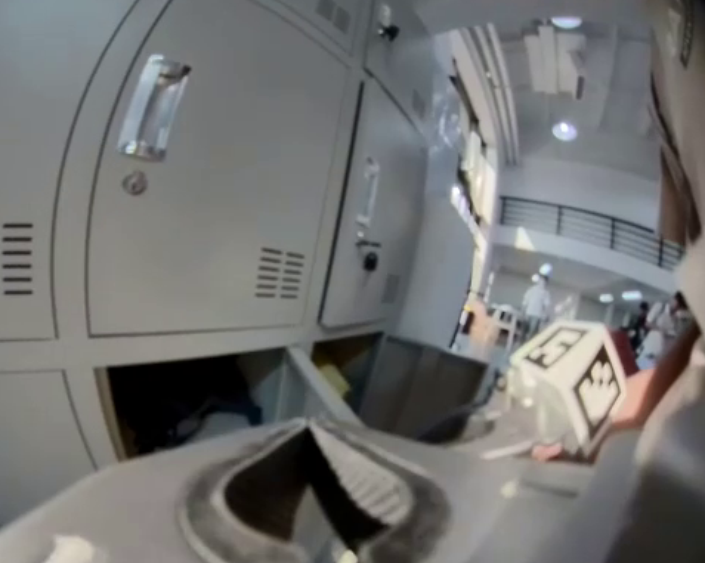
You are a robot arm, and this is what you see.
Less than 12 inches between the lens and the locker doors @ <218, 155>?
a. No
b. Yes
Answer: b.
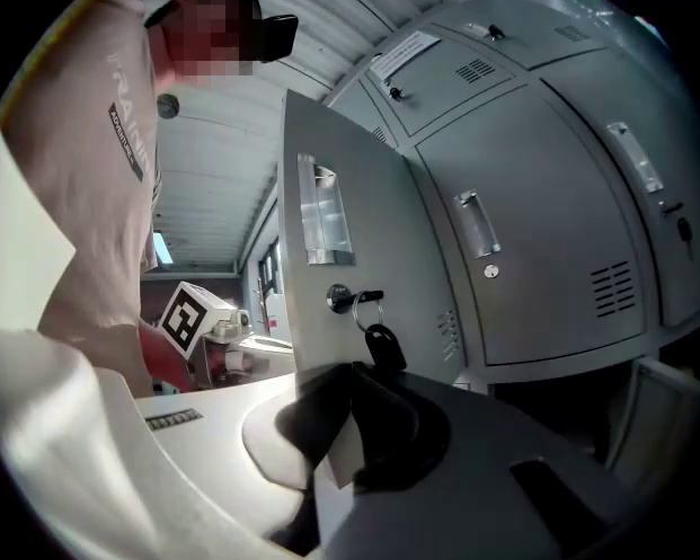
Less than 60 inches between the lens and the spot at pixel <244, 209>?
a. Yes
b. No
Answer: b.
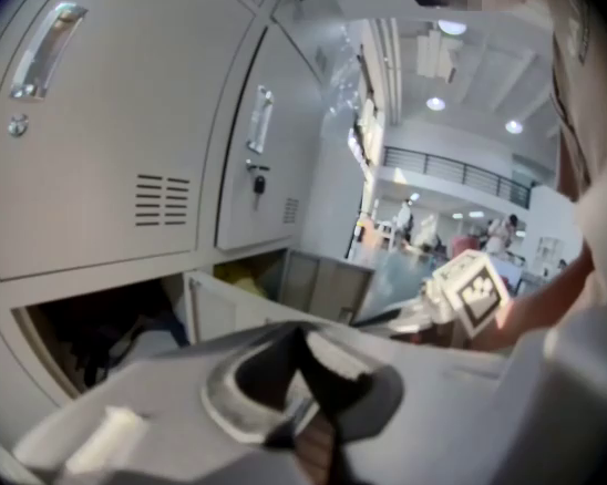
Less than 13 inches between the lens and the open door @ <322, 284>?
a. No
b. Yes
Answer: a.
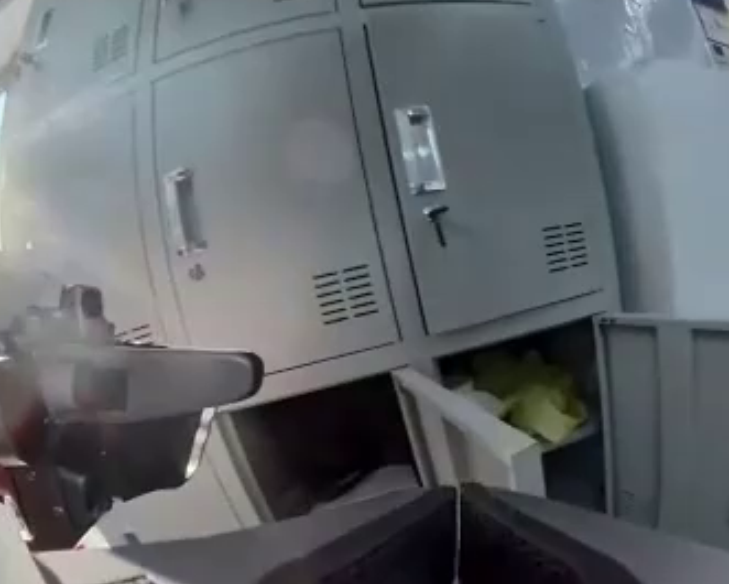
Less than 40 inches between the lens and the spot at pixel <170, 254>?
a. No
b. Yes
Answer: b.
